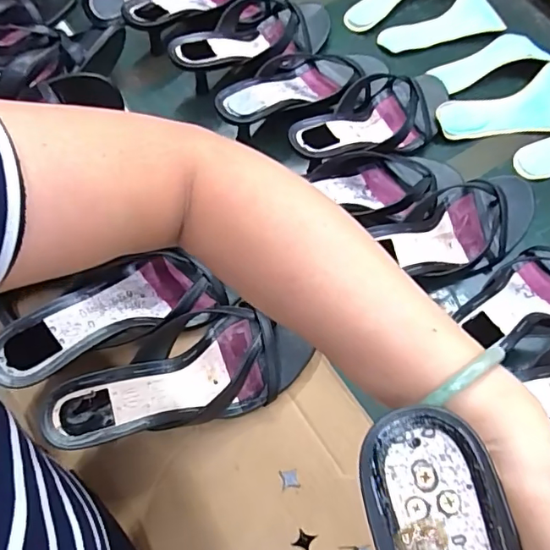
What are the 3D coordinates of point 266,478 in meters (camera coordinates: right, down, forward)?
(-0.007, 0.170, 0.414)

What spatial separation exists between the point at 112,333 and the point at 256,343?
0.123 metres

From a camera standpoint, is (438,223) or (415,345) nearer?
(415,345)

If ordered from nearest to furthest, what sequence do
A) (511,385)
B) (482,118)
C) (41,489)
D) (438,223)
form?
(41,489) → (511,385) → (438,223) → (482,118)

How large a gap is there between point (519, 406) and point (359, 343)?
0.075 m

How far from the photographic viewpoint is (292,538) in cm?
39.4

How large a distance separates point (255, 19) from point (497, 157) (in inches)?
14.43

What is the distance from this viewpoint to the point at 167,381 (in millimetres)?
414

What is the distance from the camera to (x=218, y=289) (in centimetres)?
45.4

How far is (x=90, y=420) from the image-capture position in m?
0.381

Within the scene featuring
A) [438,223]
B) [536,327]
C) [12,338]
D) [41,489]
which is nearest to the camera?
[41,489]

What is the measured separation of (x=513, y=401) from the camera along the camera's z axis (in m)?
0.219

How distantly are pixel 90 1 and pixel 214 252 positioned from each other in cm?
56.4

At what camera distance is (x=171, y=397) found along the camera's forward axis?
0.408m

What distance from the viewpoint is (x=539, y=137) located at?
0.629 metres

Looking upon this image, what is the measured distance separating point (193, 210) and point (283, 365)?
8.72 inches

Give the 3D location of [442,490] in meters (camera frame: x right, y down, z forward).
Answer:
(0.072, 0.093, 0.212)

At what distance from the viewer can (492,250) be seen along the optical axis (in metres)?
0.529

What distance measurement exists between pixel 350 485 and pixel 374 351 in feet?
0.731

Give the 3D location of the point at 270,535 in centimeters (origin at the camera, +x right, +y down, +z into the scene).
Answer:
(-0.4, 20.9, 39.6)

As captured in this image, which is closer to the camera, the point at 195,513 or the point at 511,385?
the point at 511,385

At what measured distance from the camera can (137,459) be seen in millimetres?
418

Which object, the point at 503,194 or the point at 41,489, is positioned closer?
the point at 41,489
